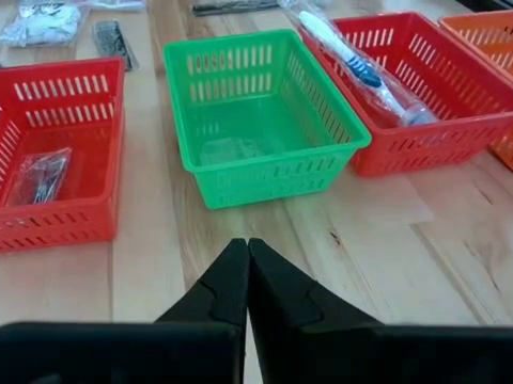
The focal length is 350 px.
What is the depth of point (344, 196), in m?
0.25
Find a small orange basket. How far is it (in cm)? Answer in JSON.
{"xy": [509, 36], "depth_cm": 30.1}
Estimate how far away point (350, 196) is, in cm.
25.0
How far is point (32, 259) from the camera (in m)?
0.23
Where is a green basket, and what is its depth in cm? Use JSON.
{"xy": [271, 131], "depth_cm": 29.5}
